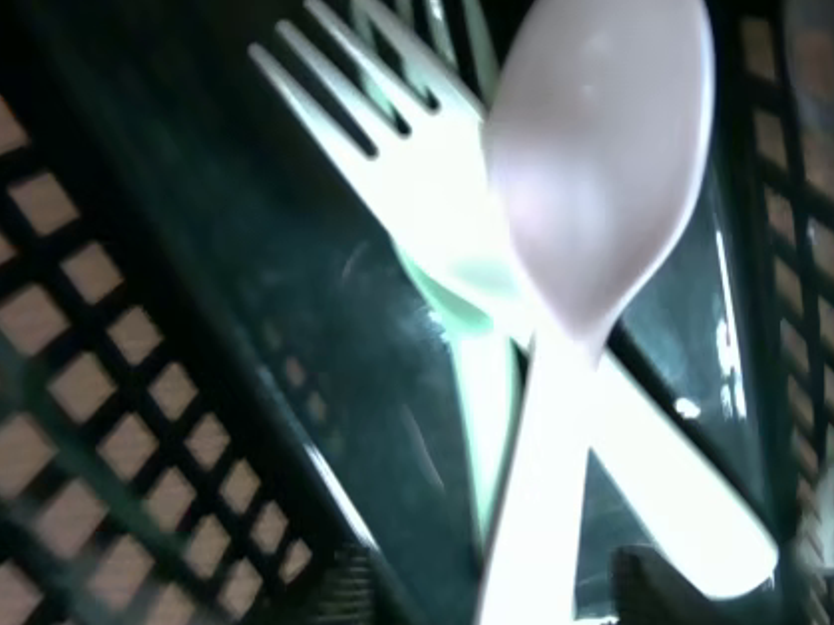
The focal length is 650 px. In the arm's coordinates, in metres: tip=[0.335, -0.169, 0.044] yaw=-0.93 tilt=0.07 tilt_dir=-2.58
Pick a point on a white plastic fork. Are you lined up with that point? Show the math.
White plastic fork: pixel (418, 182)
Going straight down, the gripper lands at: (479, 406)
Offset right in the image: about -0.010 m
Offset up in the image: about 0.046 m
Image right, in the arm's axes = (cos(yaw), sin(yaw)) = (cos(-0.93), sin(-0.93)) = (0.598, -0.802)
Image up, in the arm's axes = (-sin(yaw), cos(yaw)) = (0.802, 0.598)
Move = offset right * image right + offset up * image up = -0.010 * (0.598, -0.802) + 0.046 * (0.802, 0.598) = (0.031, 0.036) m
New position = tip + move = (0.335, -0.169) + (0.031, 0.036) = (0.366, -0.133) m
Distance to move = sqrt(0.031^2 + 0.036^2) = 0.048 m
Lined up (within 0.02 m)? 0.048 >= 0.02, so no
